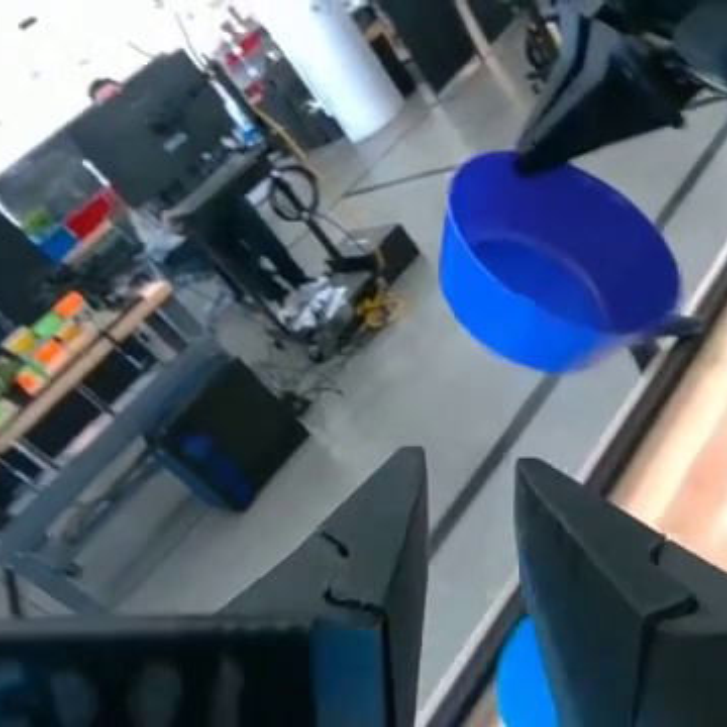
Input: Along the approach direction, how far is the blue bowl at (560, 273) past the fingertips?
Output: 25.6 cm.
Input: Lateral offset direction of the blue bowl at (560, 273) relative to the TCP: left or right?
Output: Right.
